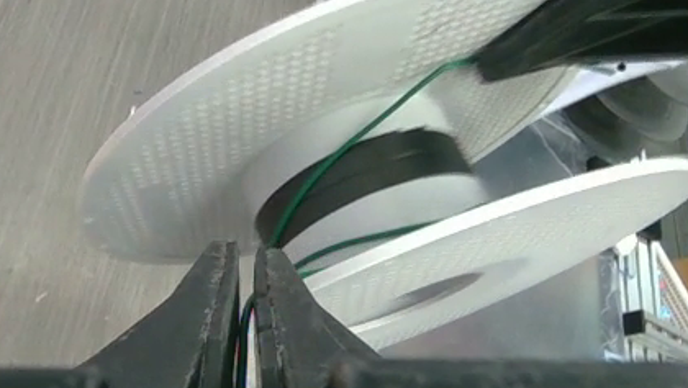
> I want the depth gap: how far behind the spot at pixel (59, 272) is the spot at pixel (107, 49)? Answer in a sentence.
The spot at pixel (107, 49) is farther by 3.3 inches.
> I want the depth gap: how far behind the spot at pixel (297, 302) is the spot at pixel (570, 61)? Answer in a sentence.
The spot at pixel (570, 61) is farther by 5.4 inches.
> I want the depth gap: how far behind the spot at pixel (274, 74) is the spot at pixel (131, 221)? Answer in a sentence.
The spot at pixel (131, 221) is farther by 1.9 inches.
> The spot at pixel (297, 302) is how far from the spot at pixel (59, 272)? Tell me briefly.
Roughly 17.8 inches.
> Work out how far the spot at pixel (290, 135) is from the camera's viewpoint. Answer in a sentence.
I'd say 9.0 inches.
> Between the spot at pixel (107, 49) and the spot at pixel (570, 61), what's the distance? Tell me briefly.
approx 17.8 inches
